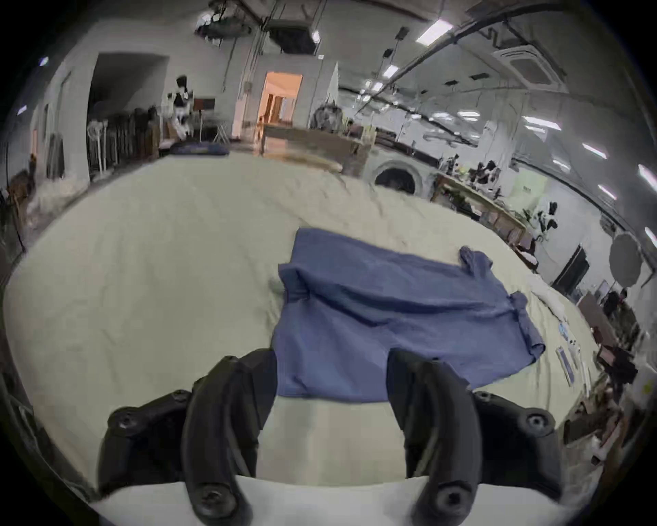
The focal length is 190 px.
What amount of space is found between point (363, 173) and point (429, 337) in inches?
55.27

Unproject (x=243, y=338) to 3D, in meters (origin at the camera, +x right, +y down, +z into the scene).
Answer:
(-0.094, 0.083, 0.192)

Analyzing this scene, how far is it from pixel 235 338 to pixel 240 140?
6072mm

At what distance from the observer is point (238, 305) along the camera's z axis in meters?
0.22

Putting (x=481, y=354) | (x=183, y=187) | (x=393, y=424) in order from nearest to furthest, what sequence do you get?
(x=393, y=424)
(x=481, y=354)
(x=183, y=187)

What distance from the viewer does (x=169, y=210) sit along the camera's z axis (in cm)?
31.5

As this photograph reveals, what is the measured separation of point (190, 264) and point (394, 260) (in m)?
0.37

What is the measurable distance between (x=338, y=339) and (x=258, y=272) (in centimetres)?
14.5

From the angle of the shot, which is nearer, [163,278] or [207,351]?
[207,351]

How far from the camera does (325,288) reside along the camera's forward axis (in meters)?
0.26

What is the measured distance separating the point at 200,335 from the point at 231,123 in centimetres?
626.9

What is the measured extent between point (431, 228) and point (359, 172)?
0.99 m

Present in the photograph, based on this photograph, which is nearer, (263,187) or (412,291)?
(412,291)

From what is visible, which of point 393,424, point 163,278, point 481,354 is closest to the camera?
point 393,424

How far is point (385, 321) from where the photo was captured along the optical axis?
10.28 inches

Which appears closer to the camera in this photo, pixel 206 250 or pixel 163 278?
pixel 163 278

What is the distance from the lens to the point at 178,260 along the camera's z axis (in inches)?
9.33

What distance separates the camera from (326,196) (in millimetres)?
572

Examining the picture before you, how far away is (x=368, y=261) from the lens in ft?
1.17

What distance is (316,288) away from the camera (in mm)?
257

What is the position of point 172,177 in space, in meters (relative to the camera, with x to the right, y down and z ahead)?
(-0.479, -0.264, 0.434)

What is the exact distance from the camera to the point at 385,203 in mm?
680

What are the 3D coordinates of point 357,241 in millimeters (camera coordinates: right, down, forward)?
(59, -46, 400)
